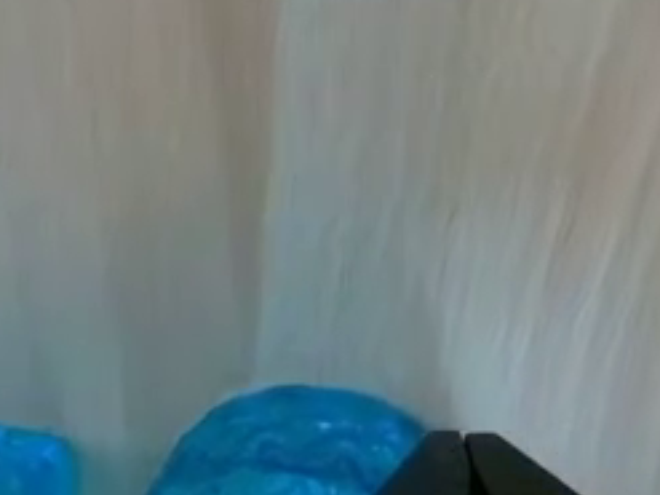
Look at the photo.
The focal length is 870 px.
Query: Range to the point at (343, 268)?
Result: It's 15.3 cm away.
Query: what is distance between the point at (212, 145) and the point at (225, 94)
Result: Around 0.9 cm.
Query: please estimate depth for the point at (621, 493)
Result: Depth: 15.9 cm.
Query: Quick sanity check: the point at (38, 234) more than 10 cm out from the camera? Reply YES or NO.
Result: YES
